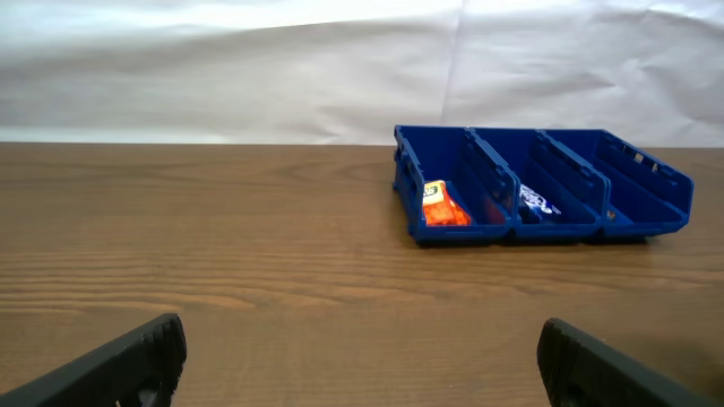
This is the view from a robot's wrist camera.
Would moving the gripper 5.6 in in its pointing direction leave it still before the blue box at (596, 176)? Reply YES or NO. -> YES
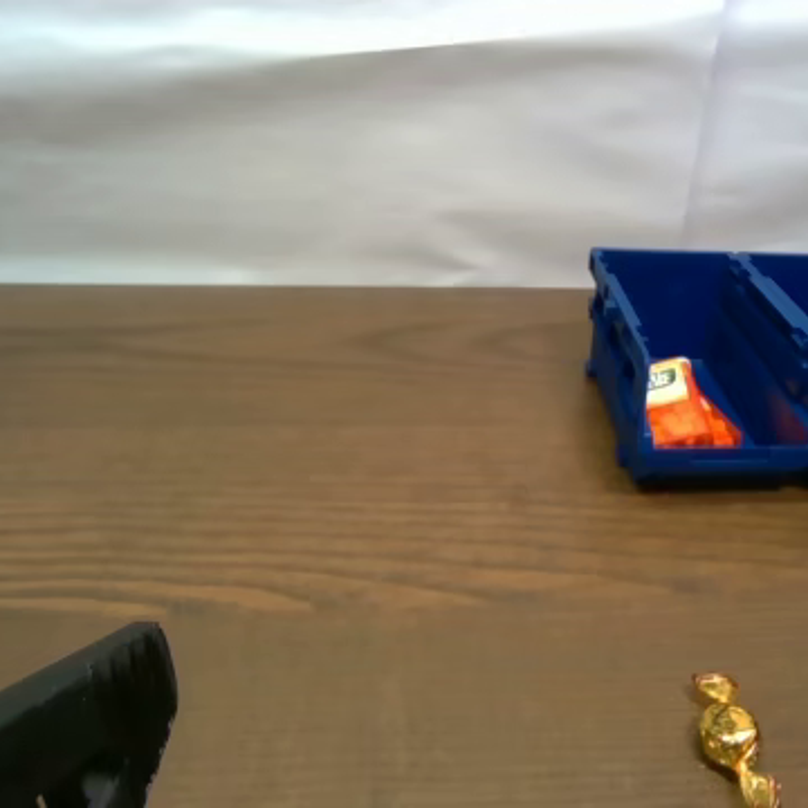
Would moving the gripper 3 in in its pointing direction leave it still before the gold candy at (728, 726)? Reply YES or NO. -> YES
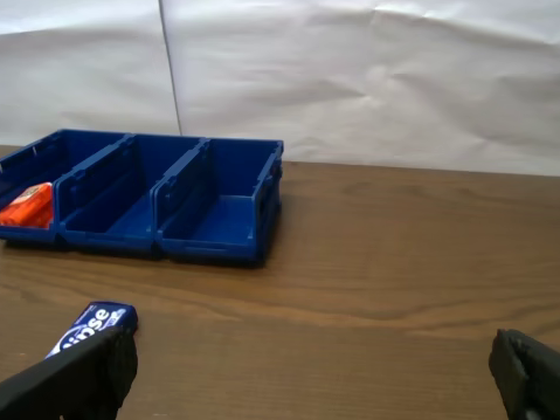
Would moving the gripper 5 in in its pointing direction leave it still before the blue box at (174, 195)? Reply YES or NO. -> YES
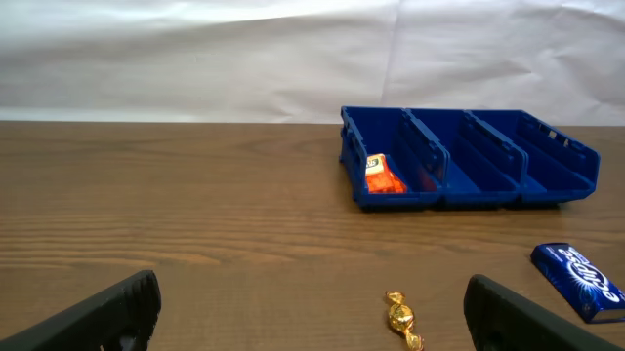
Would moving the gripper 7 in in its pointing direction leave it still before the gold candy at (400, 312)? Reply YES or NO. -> NO
